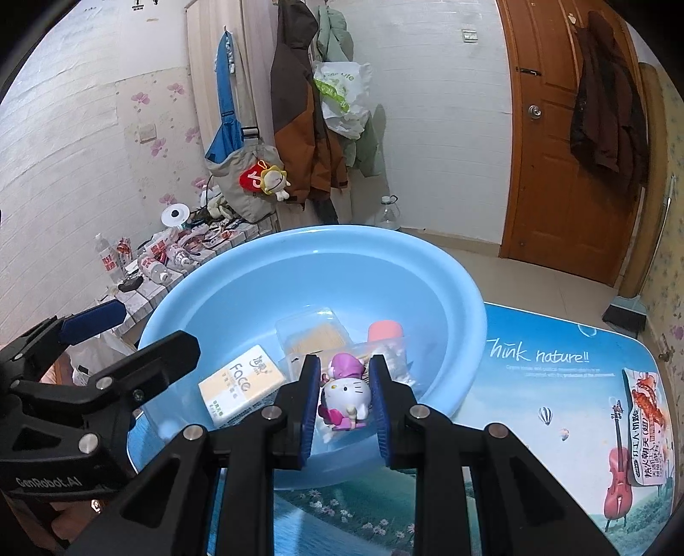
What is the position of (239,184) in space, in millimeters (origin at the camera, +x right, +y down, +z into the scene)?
(-387, -408, 865)

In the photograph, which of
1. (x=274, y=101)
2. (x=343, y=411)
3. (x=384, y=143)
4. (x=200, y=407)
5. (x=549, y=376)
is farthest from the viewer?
(x=384, y=143)

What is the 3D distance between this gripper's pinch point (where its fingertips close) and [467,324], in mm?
75

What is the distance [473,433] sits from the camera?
6.8 centimetres

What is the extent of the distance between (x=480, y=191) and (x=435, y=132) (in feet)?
1.345

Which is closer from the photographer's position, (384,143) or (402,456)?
(402,456)

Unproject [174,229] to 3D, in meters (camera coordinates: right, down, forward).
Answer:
(-0.677, -0.257, 0.871)

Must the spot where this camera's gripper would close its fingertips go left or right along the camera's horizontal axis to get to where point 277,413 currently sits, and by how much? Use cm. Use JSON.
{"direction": "left", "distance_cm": 2.2}

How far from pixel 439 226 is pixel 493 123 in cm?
71.8

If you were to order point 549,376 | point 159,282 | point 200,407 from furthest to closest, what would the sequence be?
point 159,282, point 549,376, point 200,407

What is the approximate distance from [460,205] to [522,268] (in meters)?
0.519

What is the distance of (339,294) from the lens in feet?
0.927

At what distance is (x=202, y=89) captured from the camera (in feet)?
2.669

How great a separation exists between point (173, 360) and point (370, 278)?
0.208 metres

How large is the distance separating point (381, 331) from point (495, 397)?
0.400ft

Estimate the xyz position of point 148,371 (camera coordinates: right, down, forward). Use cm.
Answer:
(-7.1, 2.8, 7.3)

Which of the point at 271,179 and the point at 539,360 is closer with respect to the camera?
the point at 539,360

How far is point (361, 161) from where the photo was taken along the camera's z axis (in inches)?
47.49

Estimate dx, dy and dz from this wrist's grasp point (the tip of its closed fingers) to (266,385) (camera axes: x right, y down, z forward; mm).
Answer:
(-54, 27, 38)

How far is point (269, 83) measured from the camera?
2.447 ft

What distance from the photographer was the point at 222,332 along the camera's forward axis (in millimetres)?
242

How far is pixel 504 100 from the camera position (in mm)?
856

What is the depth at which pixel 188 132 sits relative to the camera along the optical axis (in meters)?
0.929

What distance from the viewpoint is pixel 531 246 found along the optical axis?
122.0 centimetres

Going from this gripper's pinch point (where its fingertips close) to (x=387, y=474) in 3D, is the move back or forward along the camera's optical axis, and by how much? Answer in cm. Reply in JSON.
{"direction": "forward", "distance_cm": 2.3}

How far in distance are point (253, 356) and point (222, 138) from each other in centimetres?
99.9

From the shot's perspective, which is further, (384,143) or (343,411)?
(384,143)
